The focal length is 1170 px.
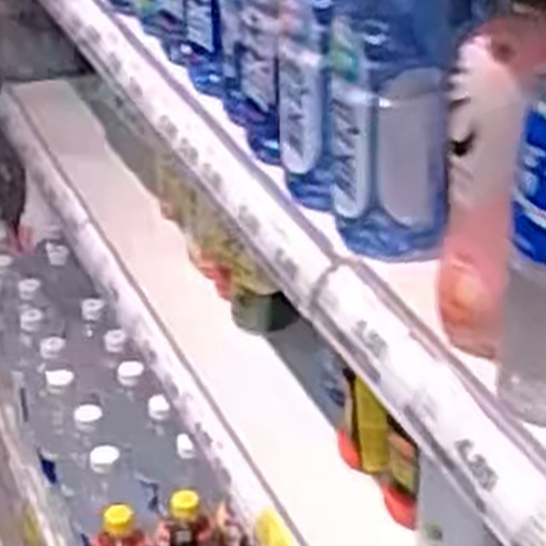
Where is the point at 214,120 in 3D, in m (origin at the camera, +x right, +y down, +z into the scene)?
(-0.045, -0.119, 0.950)

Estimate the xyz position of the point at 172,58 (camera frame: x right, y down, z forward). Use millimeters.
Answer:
(-85, -183, 1050)

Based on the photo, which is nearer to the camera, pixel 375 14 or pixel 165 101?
pixel 375 14

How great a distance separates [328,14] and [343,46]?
3.1cm

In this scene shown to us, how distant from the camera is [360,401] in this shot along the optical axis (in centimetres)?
100.0

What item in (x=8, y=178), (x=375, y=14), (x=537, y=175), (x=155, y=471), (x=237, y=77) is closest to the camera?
(x=537, y=175)

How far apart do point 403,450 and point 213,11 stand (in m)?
0.370

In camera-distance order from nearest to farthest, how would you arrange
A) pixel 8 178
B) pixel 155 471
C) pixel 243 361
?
pixel 243 361 → pixel 155 471 → pixel 8 178

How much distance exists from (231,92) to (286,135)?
12.9 cm

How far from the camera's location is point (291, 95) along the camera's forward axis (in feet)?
2.579

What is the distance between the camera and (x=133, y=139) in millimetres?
1488

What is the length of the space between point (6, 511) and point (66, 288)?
12.99 inches

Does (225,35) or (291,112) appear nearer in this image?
(291,112)

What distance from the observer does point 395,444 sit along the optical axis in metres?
0.915

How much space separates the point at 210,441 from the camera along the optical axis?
1.086 meters

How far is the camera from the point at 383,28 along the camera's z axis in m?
0.692

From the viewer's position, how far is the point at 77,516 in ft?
4.577

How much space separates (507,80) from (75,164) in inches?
40.63

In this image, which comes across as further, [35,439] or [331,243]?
[35,439]

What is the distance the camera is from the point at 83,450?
139.8 centimetres

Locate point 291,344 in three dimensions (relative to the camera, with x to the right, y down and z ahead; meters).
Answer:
(0.019, 0.073, 1.194)

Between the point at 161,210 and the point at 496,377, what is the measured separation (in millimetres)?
831

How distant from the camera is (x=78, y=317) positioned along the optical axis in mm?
1617
